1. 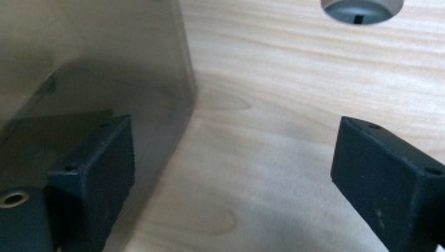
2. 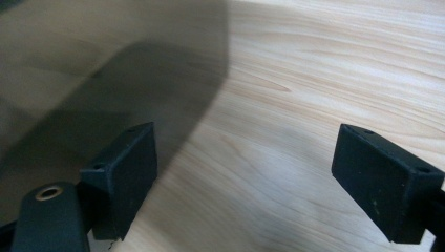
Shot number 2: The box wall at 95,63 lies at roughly 22.3 cm from the camera.
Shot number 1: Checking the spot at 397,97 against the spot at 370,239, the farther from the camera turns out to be the spot at 397,97.
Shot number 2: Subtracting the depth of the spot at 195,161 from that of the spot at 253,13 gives 8.7 cm.
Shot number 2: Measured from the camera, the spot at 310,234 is 11.6 cm away.
